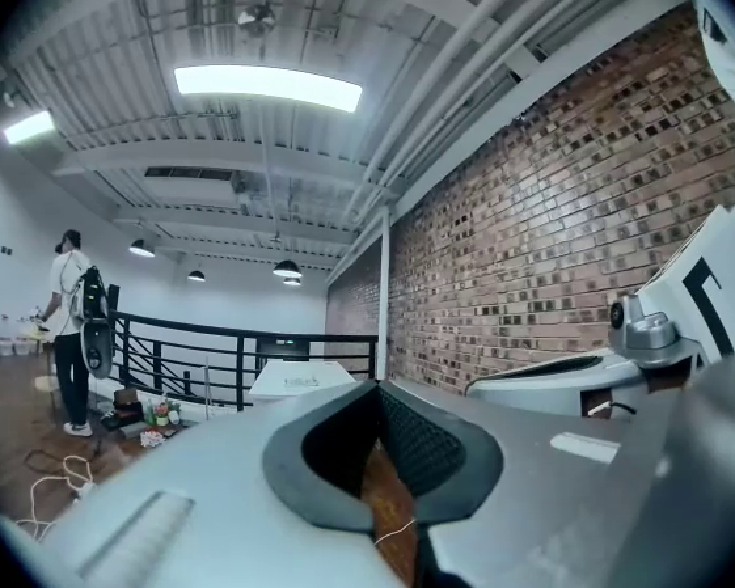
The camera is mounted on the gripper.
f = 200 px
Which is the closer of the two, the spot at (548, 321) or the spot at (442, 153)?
spot at (548, 321)
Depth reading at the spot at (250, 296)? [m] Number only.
5.68
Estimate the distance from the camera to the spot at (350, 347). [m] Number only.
3.86
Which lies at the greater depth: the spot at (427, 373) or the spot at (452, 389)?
spot at (427, 373)
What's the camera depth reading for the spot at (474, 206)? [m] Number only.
1.18
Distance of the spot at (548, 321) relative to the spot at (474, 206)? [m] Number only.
0.88
